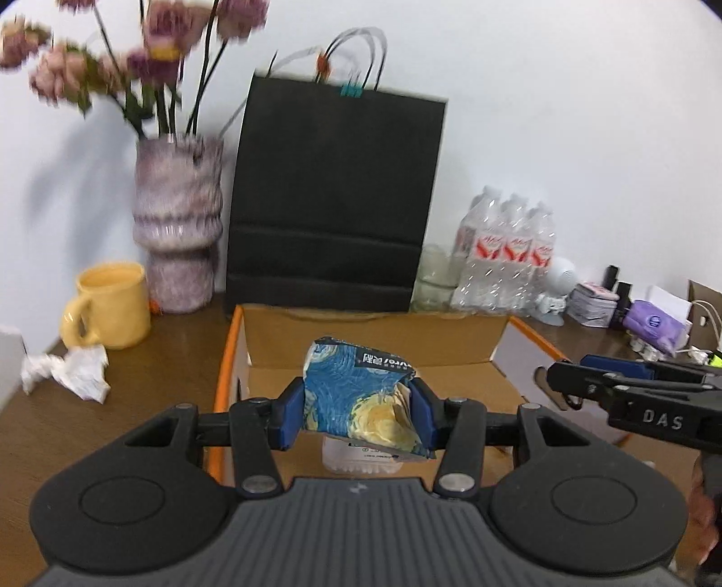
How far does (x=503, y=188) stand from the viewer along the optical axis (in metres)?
0.553

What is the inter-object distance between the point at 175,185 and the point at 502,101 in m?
0.540

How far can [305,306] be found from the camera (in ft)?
1.489

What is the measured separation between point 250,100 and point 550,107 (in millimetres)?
537

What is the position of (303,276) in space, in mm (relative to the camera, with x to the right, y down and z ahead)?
(-73, -34, 439)

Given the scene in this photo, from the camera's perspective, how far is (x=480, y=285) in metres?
0.576

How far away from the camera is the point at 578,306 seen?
64.6 centimetres

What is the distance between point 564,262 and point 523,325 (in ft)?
0.993

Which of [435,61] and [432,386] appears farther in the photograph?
[435,61]

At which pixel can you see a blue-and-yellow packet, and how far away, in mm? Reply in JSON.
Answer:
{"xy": [361, 398], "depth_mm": 133}

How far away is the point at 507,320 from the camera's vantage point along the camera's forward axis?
40.9cm

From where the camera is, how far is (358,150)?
15.40 inches

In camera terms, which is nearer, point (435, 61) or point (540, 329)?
point (435, 61)

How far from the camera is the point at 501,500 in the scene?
0.051m

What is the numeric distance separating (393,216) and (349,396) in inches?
13.06

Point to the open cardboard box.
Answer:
(370, 339)

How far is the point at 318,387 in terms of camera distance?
0.444 feet

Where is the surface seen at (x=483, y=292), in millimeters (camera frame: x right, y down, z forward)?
(227, -17, 589)

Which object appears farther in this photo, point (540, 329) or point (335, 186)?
point (540, 329)
